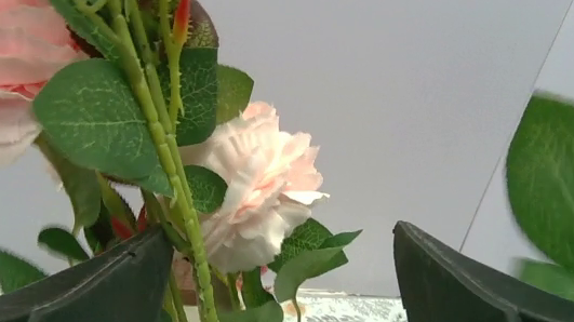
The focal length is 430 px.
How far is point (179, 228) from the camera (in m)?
0.135
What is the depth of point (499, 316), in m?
0.075
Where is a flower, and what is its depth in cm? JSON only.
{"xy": [265, 162], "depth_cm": 14.5}
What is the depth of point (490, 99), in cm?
53.8
